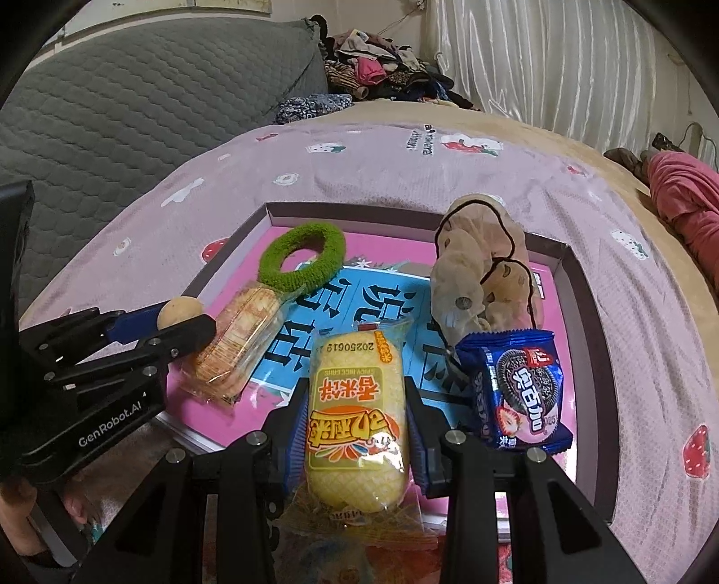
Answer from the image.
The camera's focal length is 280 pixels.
Prompt: how much farther is the point at column 392, row 250 compared to the point at column 406, row 358
I need it in mm.
Response: About 68 mm.

Prompt: What is the true 3D distance from the point at column 188, row 318 to the point at column 392, row 250? I need it in mm.
Response: About 173 mm.

Prompt: How far does the point at column 419, row 223 lie from the point of view of this shot? I need it in mm.
Response: About 236 mm.

Prompt: Given 240 mm, is the point at column 412, row 130 nearer the camera than that? Yes or no?
Response: No.

Prompt: Which sits in front relative to the camera, the point at column 441, row 507 or the point at column 188, row 318?
Response: The point at column 441, row 507.

Prompt: What depth would a depth sensor at the camera report for the point at column 340, row 381? I need it in mm.
Response: About 105 mm.

Prompt: How far is the point at column 419, row 223 to the point at column 406, row 358? I need it in mm.
Response: About 131 mm.

Prompt: How long would a straight line from the point at column 441, row 507 to the point at column 412, row 130 be? I need it in mm.
Response: About 678 mm.

